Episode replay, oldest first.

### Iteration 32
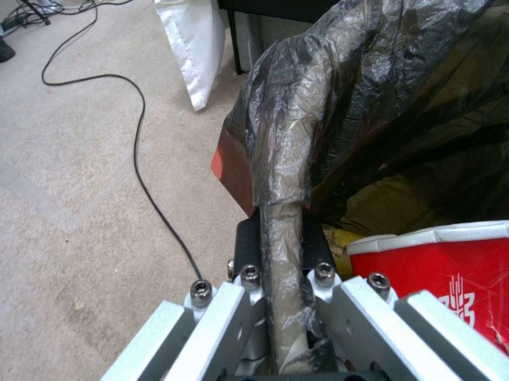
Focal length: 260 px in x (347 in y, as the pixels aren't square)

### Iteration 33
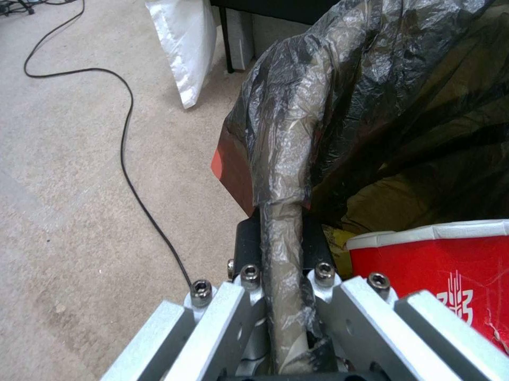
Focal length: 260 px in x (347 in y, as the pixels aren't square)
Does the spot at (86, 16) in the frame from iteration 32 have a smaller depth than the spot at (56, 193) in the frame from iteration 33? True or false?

False.


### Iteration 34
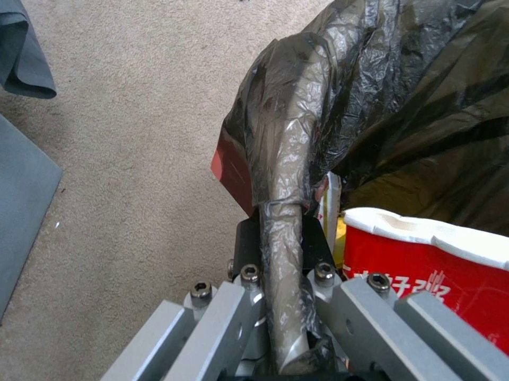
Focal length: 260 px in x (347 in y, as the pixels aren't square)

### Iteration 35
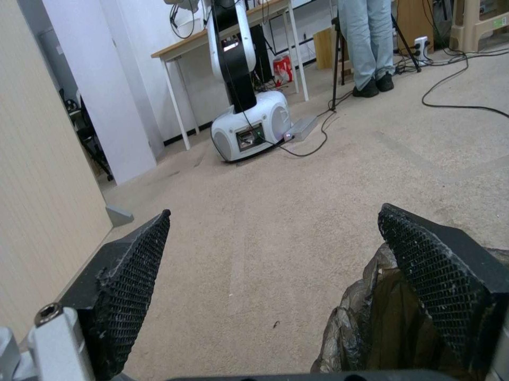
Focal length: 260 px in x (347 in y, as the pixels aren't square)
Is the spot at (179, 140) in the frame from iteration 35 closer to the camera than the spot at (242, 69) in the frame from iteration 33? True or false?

False.

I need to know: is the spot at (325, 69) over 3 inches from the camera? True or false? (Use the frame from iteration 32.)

True.

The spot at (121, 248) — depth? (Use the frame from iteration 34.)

14.5 inches.

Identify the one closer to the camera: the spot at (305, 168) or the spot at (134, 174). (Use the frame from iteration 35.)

The spot at (305, 168).

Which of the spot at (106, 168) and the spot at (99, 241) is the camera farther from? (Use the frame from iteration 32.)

The spot at (106, 168).

